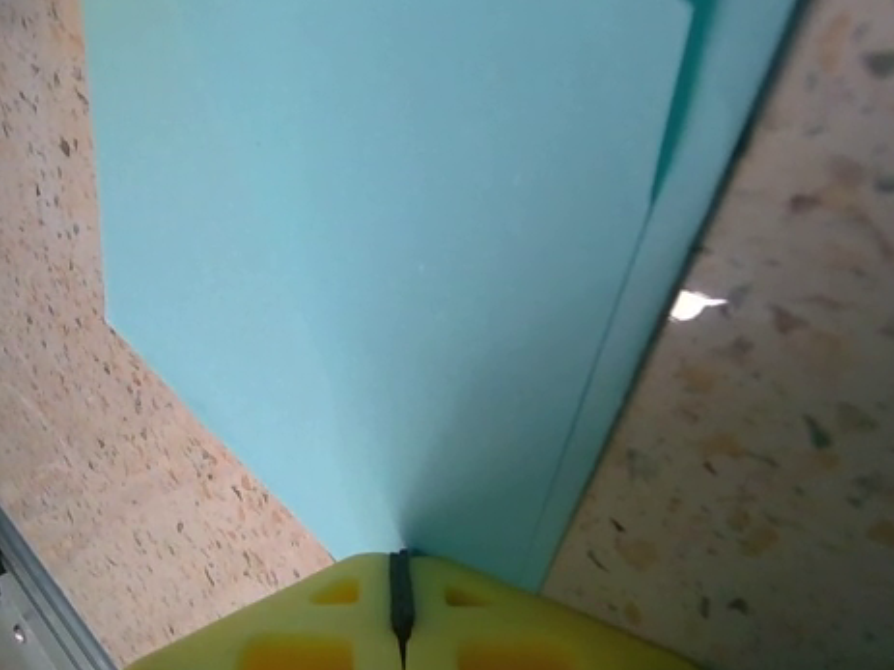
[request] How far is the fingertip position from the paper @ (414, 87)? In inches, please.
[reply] About 2.4 inches
